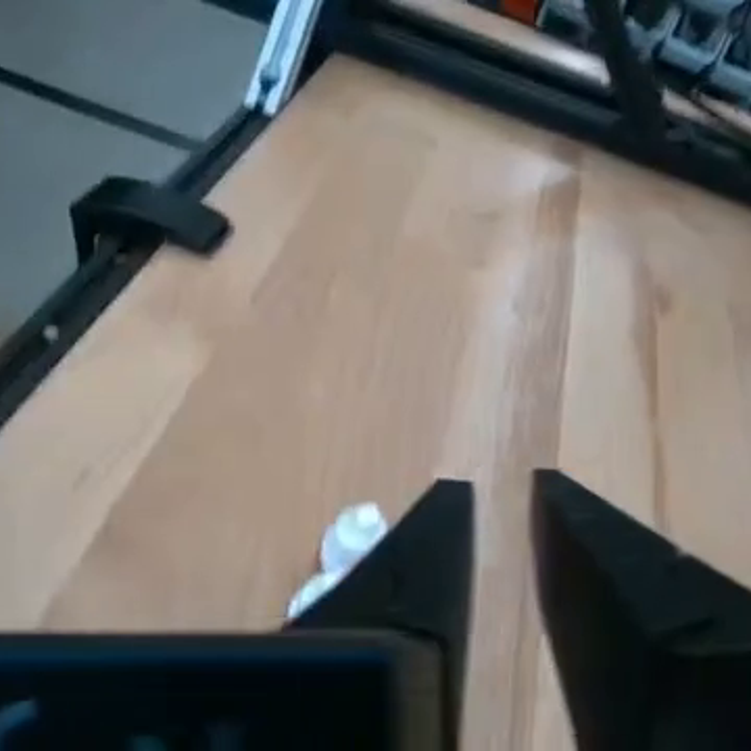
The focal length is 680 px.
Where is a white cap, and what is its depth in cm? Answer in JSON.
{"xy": [357, 530], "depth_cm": 17.5}
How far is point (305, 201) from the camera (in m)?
0.34
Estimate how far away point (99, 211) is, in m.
0.28
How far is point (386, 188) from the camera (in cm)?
36.7
